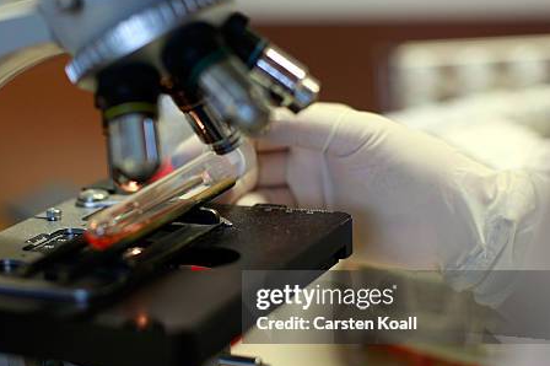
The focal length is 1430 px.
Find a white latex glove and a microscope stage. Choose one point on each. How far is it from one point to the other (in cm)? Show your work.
White latex glove: pixel (398, 192), depth ≈ 70.2 cm
Microscope stage: pixel (111, 286), depth ≈ 53.1 cm
Offset across the image ≈ 13.9 cm
Depth offset = 70.2 − 53.1 = 17.1 cm
Distance = √(offset across the image² + depth offset²) = √(13.9² + 17.1²) = 22.0 cm
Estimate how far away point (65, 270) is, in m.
0.539
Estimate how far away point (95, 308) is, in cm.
52.1
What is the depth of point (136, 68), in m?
0.520
